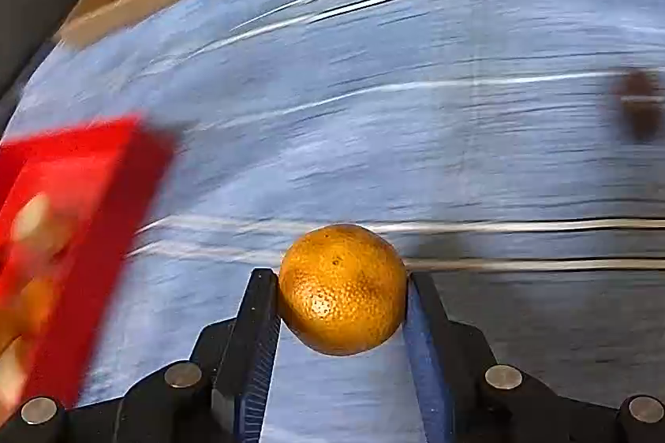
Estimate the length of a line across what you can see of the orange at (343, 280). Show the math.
Real size ~ 3.3 cm
Endpoints: (342, 224), (345, 356)
Size in pixels = sqrt((345 - 342)**2 + (356 - 224)**2) = 132 px
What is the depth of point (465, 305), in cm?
15.5
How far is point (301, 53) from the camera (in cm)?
28.0
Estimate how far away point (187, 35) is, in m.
0.369
